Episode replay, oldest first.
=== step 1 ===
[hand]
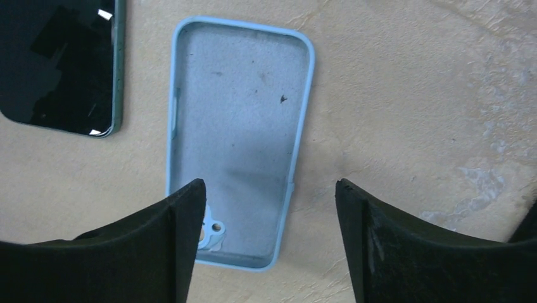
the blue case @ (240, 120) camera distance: 16.3 cm
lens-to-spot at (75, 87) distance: 15.6 cm
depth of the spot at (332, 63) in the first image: 15.2 cm
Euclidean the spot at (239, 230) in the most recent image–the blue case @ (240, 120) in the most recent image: 7.5 cm
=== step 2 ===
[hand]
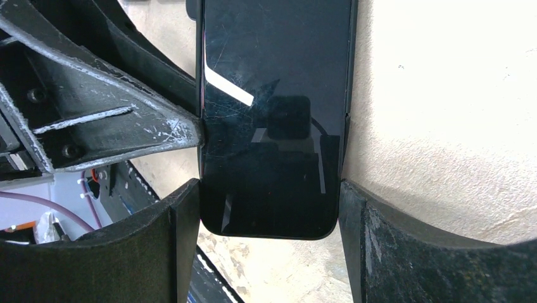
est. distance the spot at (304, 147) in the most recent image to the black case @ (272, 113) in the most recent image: 2.3 cm
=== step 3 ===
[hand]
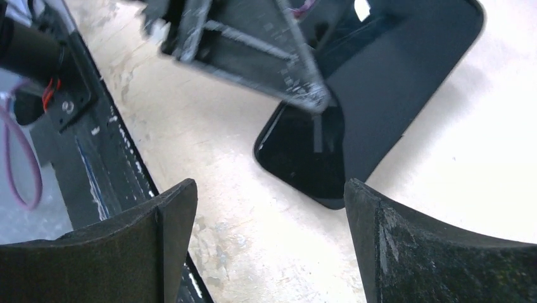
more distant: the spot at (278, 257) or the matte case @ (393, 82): the spot at (278, 257)
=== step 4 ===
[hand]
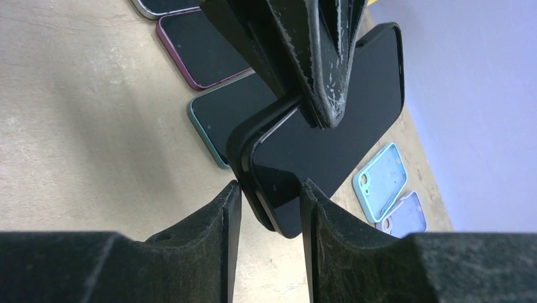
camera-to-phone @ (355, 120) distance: 17.1 cm
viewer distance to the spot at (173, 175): 22.0 cm
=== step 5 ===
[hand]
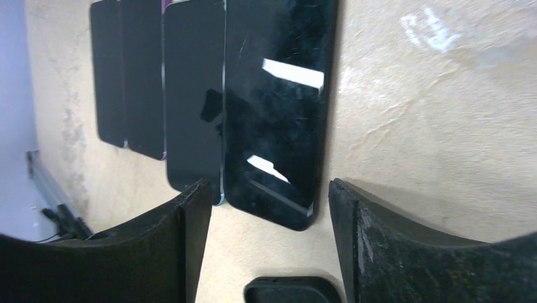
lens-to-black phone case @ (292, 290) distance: 18.0 cm
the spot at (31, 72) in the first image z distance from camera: 15.5 cm
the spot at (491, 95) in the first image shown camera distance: 15.1 cm
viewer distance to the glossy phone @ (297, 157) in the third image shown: 17.5 cm
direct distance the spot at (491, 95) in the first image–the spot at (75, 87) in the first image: 23.5 cm
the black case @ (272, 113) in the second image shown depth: 13.5 cm
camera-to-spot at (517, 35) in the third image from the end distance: 18.9 cm
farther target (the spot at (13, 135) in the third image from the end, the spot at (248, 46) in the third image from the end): the spot at (13, 135) in the third image from the end
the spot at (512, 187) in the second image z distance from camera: 10.7 cm
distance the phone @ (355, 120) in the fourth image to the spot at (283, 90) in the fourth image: 5.5 cm
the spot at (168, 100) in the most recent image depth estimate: 22.3 cm
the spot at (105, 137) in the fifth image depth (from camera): 31.1 cm
